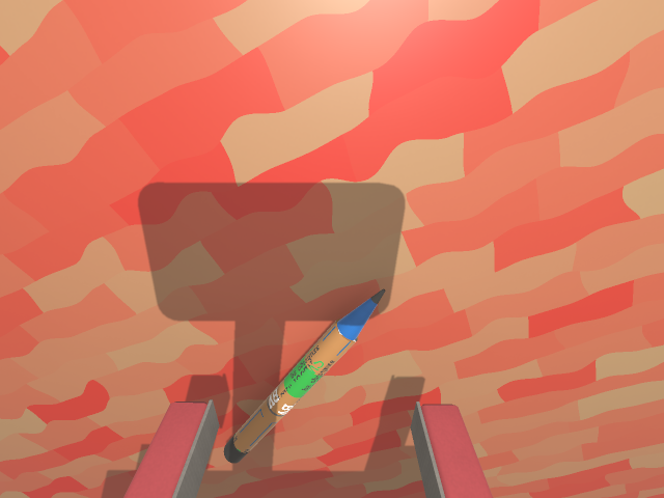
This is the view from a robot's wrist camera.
The pen @ x=301, y=379 is at a depth of 0.122 m.
Point x=103, y=494 is at a depth of 0.183 m.
Comparing point x=546, y=404 and point x=189, y=174, the smaller distance from the camera belongs to point x=189, y=174.
Between point x=466, y=287 and point x=512, y=15, the one more in the foreground is point x=512, y=15.
Point x=512, y=15 lies at a distance from point x=629, y=177 of about 0.062 m.
Between point x=226, y=356 and point x=629, y=177, the one closer to the camera is point x=629, y=177.
